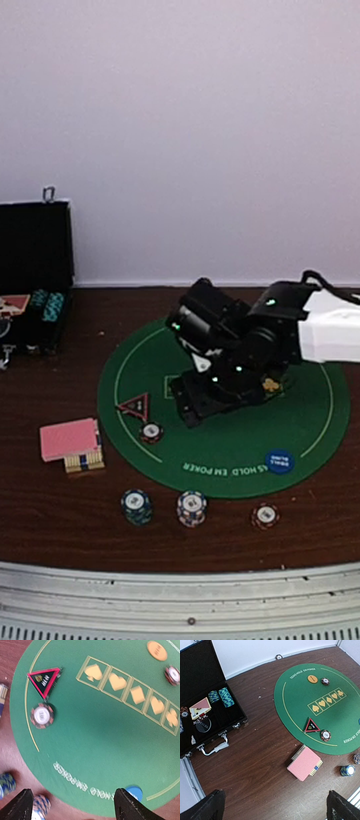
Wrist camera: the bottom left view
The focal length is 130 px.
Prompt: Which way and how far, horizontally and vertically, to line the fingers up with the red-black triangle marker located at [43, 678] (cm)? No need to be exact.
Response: It needs 5 centimetres to the left and 9 centimetres up.

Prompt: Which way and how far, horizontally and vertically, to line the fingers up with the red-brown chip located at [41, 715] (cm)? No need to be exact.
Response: It needs 5 centimetres to the left and 2 centimetres up.

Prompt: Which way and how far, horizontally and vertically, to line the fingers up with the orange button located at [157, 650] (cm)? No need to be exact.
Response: It needs 19 centimetres to the right and 17 centimetres up.

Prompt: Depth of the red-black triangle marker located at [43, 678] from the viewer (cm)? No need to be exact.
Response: Looks like 21 centimetres.

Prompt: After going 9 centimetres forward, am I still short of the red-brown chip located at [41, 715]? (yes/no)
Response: Yes

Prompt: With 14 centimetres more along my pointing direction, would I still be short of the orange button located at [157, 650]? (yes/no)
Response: Yes

